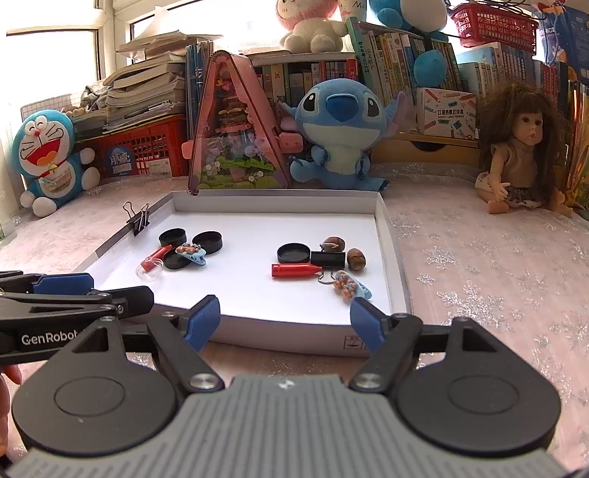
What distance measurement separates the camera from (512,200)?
378 millimetres

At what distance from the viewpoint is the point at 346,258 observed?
0.935ft

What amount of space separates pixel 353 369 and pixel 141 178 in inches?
22.98

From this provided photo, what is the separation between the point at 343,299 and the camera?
0.763ft

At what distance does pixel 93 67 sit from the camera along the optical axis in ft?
2.018

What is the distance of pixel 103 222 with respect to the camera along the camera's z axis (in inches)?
15.55

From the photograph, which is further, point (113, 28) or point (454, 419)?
point (113, 28)

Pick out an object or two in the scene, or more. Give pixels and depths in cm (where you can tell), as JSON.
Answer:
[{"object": "black cap", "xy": [293, 253], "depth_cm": 29.0}, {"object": "red tube", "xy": [296, 271], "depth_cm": 25.8}, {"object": "clear dish", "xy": [150, 272]}, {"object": "cat plush", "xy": [50, 158], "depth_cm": 43.9}, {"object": "shallow white box lid", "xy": [395, 256], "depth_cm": 24.0}, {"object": "blue plush", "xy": [340, 131], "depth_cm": 40.3}]

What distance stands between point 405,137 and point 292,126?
0.721 feet

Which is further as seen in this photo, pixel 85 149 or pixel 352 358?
pixel 85 149

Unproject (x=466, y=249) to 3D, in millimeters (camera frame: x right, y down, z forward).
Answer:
(201, 14, 288)

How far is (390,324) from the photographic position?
9.2 cm

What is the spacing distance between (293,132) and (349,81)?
0.132 m

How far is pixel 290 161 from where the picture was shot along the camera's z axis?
1.452 feet

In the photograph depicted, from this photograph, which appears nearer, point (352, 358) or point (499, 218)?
point (352, 358)

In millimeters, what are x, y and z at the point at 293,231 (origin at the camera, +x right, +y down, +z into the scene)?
(-1, -10, 339)

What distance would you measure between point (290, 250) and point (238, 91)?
10.76 inches

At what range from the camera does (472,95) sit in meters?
0.426
